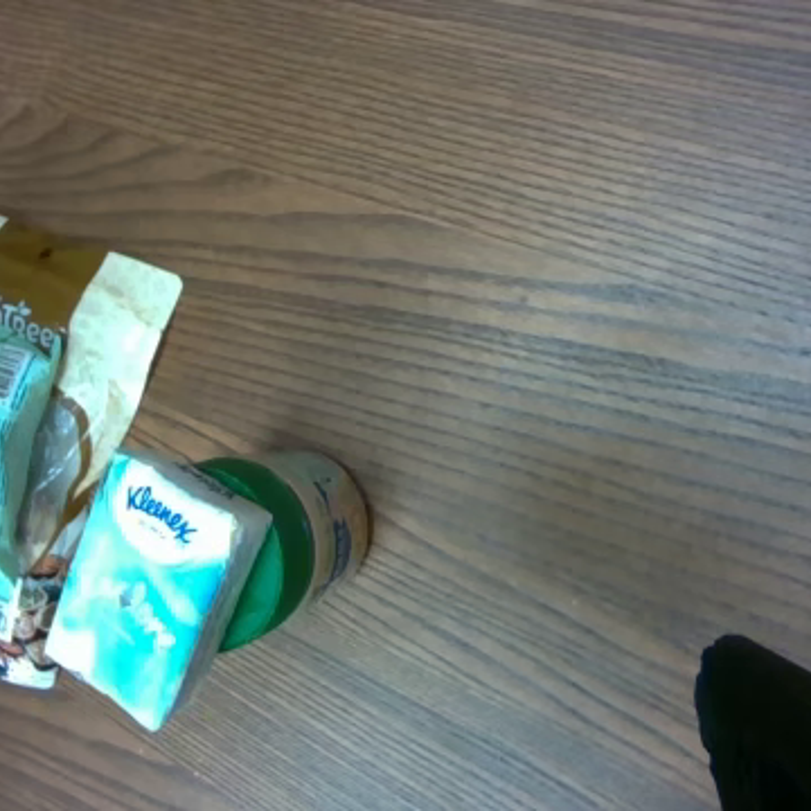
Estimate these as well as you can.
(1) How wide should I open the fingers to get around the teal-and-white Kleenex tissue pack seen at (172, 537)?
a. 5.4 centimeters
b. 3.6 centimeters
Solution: a
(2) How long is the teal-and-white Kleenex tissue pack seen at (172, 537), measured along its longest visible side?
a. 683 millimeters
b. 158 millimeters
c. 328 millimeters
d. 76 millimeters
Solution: d
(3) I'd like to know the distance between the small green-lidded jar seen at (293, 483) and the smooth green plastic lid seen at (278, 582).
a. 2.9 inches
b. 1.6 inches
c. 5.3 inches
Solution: b
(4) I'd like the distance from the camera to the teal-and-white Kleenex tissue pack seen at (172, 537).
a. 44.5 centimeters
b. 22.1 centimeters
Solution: b
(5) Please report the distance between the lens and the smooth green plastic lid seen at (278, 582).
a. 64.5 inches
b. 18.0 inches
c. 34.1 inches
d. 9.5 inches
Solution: d
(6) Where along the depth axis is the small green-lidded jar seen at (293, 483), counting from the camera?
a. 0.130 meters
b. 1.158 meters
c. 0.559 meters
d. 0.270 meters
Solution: d
